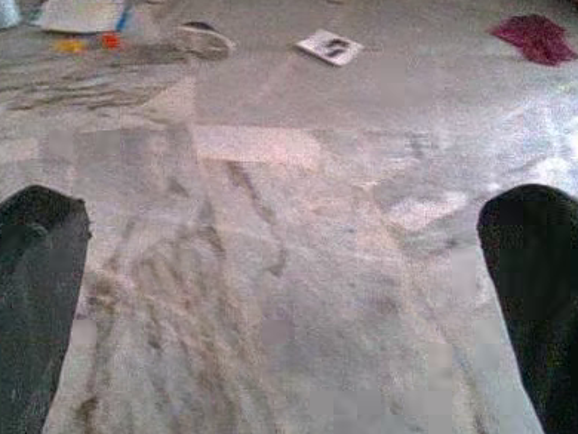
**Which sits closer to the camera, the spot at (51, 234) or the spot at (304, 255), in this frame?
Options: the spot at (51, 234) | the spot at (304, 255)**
the spot at (51, 234)

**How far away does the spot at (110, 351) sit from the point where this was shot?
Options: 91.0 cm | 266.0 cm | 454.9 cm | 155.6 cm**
91.0 cm

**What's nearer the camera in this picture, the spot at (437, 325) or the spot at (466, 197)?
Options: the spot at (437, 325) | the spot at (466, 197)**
the spot at (437, 325)

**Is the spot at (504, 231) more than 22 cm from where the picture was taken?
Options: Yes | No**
No

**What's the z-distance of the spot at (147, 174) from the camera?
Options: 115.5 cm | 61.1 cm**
115.5 cm

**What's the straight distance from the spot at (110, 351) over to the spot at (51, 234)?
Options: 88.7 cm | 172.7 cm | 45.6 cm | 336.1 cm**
88.7 cm

